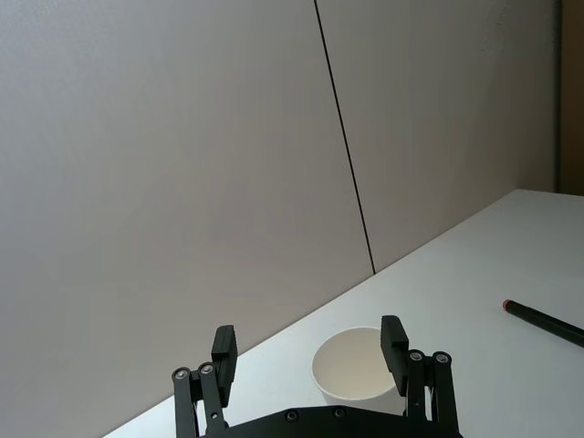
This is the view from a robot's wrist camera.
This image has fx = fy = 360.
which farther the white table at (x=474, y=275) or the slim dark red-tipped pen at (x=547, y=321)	white table
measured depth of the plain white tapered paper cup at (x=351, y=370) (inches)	13.7
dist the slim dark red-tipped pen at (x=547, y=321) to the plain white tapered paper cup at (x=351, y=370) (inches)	10.2
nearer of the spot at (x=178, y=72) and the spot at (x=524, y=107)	spot at (x=178, y=72)
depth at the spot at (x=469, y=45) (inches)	25.3
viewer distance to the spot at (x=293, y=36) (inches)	18.9
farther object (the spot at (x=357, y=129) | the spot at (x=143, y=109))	spot at (x=357, y=129)
